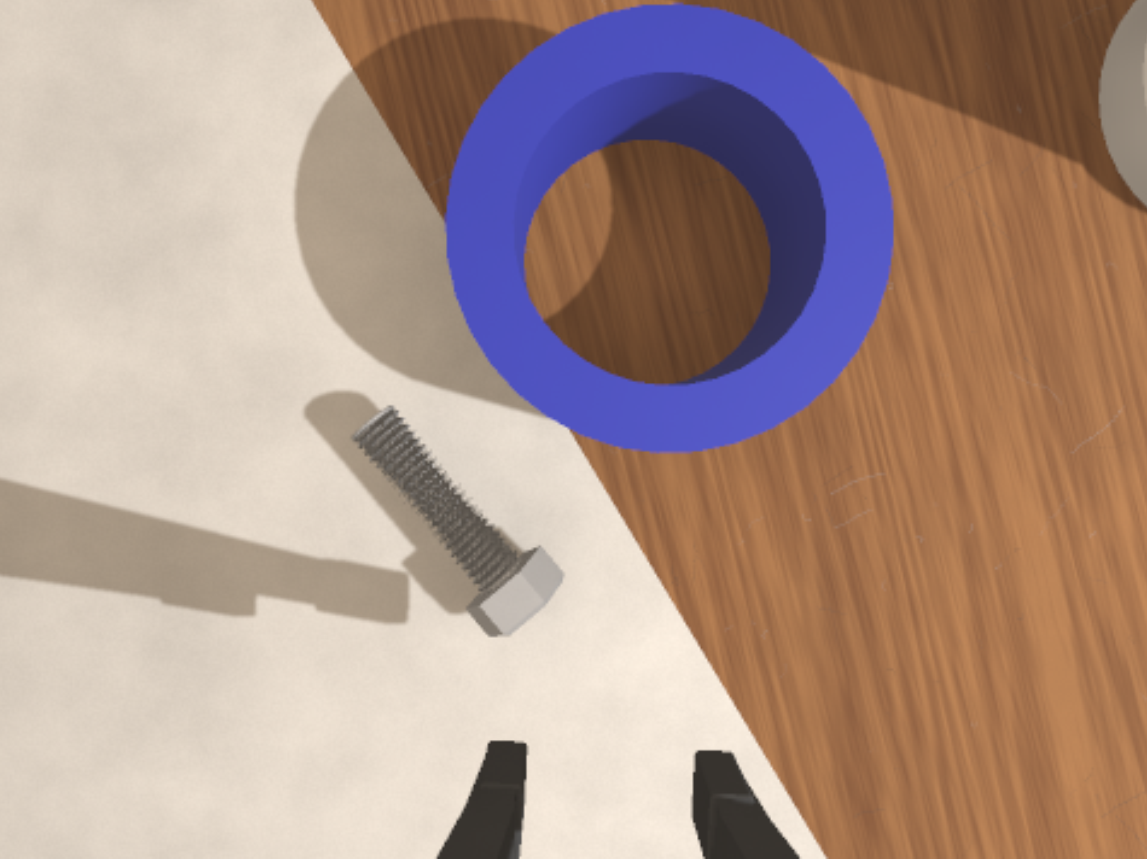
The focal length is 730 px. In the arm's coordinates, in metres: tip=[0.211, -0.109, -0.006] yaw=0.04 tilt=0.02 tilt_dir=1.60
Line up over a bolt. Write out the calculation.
Bolt: pixel (469, 534)
Going straight down, the gripper lands at: (594, 649)
Offset right in the picture ≈ -0.038 m
Offset up in the picture ≈ 0.037 m
Picture right, in the arm's axes = (cos(yaw), sin(yaw)) = (cos(0.04), sin(0.04)) = (0.999, 0.040)
Picture up, in the arm's axes = (-sin(yaw), cos(yaw)) = (-0.040, 0.999)
Move = offset right * picture right + offset up * picture up = -0.038 * (0.999, 0.040) + 0.037 * (-0.040, 0.999) = (-0.039, 0.035) m
New position = tip + move = (0.211, -0.109) + (-0.039, 0.035) = (0.172, -0.074) m
Length of the move = sqrt((-0.039)^2 + 0.035^2) = 0.052 m
Lined up before moving (within 0.02 m)? 0.052 >= 0.02, so no
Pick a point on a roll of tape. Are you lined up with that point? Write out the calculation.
Roll of tape: pixel (728, 119)
Going straight down, the gripper lands at: (594, 649)
Offset right in the picture ≈ 0.027 m
Offset up in the picture ≈ 0.154 m
Picture right, in the arm's axes = (cos(yaw), sin(yaw)) = (cos(0.04), sin(0.04)) = (0.999, 0.040)
Picture up, in the arm's axes = (-sin(yaw), cos(yaw)) = (-0.040, 0.999)
Move = offset right * picture right + offset up * picture up = 0.027 * (0.999, 0.040) + 0.154 * (-0.040, 0.999) = (0.021, 0.155) m
New position = tip + move = (0.211, -0.109) + (0.021, 0.155) = (0.232, 0.046) m
Length of the move = sqrt(0.021^2 + 0.155^2) = 0.156 m
Lined up (within 0.02 m)? 0.156 >= 0.02, so no
